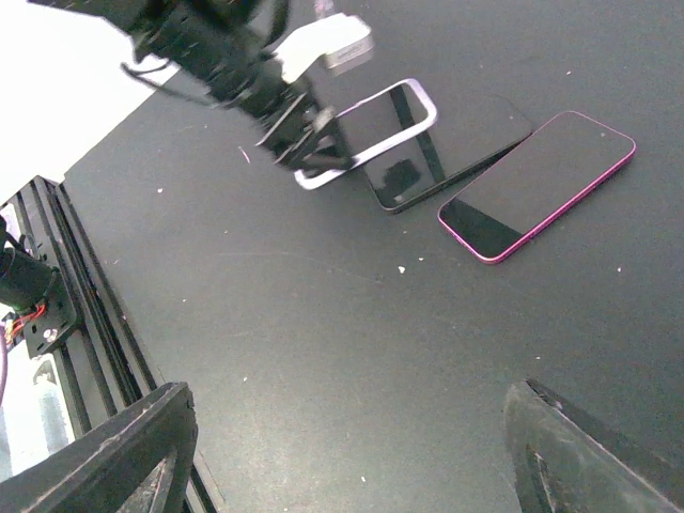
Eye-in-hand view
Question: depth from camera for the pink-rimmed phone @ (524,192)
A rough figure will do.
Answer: approx. 0.33 m

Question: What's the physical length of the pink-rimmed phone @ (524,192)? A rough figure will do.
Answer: approx. 0.15 m

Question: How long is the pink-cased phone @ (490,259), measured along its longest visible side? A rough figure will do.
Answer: approx. 0.15 m

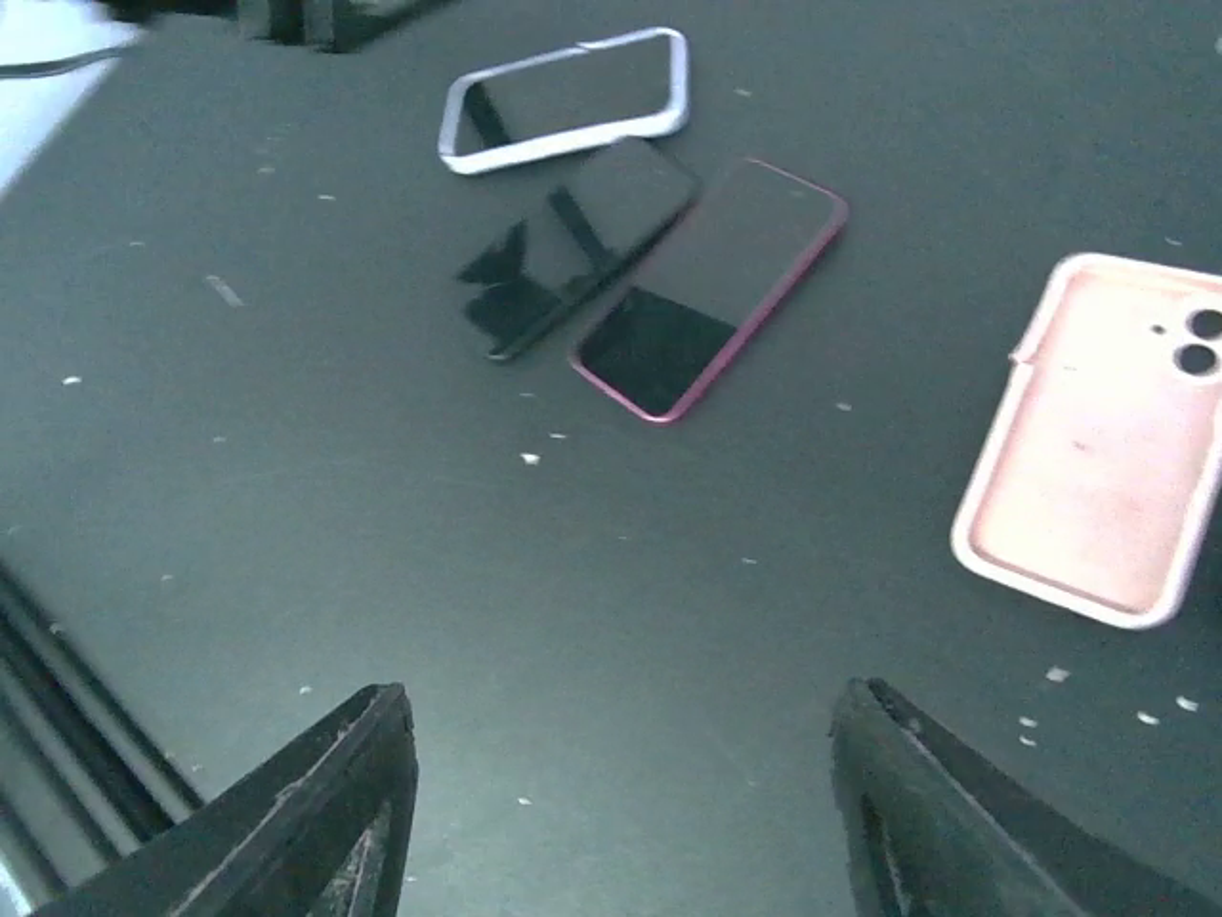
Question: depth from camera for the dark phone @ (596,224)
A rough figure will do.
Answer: approx. 0.41 m

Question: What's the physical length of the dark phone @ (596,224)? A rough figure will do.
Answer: approx. 0.14 m

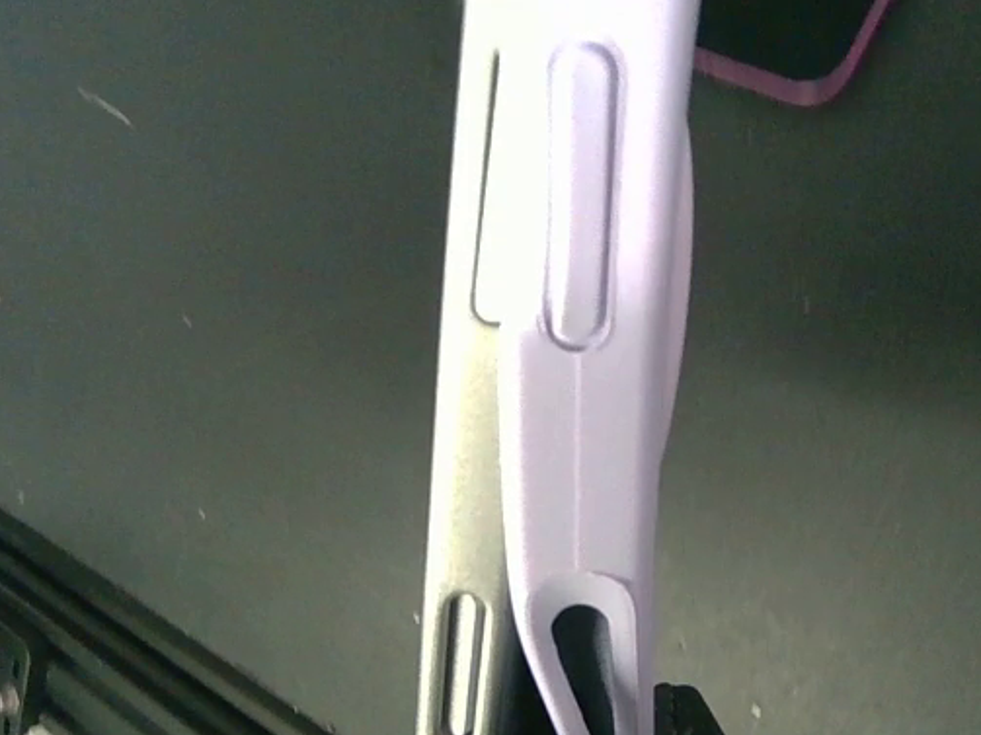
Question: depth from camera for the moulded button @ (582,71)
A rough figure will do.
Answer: approx. 0.05 m

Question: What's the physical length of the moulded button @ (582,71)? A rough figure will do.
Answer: approx. 0.02 m

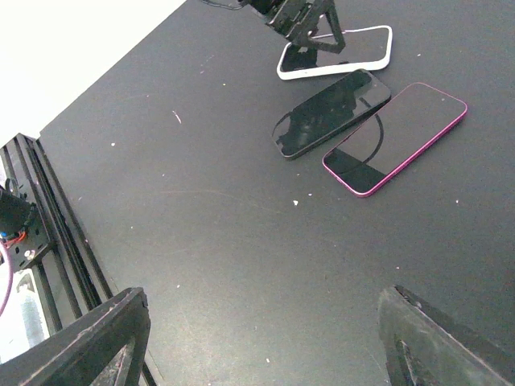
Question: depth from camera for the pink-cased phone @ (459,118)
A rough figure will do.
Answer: approx. 0.32 m

